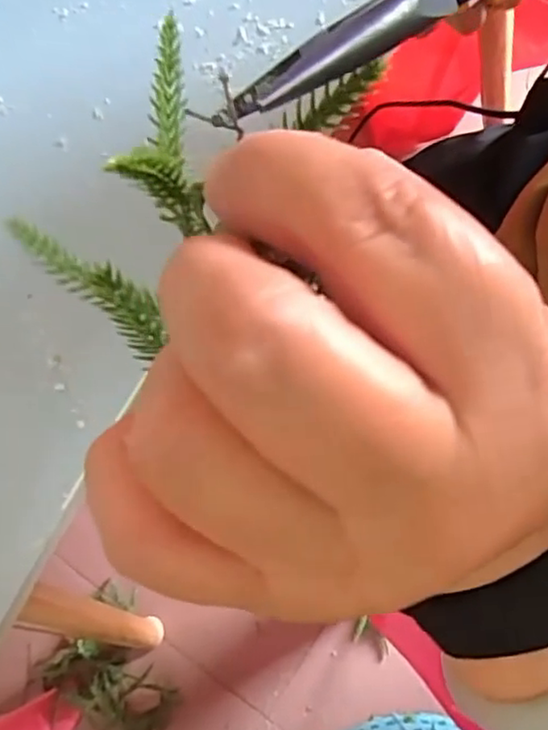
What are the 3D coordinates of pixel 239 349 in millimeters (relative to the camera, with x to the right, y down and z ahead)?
(-4, -2, 83)

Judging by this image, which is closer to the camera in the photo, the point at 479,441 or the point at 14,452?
the point at 479,441

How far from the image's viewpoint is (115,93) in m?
0.250

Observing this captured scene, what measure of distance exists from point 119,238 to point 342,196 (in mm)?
159

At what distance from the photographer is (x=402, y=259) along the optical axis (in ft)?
0.292

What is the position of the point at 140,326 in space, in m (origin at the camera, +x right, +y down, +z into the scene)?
(-0.032, -0.010, 0.157)

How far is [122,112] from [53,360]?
101mm

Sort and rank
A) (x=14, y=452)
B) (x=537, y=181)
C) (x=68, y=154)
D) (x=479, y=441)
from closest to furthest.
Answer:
(x=479, y=441) < (x=14, y=452) < (x=68, y=154) < (x=537, y=181)

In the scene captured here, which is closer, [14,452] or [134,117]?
[14,452]

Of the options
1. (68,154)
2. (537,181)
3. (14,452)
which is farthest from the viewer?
(537,181)

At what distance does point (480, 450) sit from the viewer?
92mm

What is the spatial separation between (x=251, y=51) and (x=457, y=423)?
211 mm

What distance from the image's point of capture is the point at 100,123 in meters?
0.248

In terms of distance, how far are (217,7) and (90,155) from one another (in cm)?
8.1

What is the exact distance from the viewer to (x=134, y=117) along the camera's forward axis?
25.0 centimetres

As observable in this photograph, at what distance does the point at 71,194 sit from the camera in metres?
0.240

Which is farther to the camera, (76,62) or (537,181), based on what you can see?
(537,181)

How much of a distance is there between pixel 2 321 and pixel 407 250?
0.595 feet

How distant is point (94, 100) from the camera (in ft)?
0.818

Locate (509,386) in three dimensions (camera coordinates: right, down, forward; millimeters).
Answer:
(35, 3, 93)

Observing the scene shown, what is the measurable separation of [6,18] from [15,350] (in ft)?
0.458

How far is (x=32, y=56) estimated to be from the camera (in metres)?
0.256

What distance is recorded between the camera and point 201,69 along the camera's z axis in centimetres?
25.1
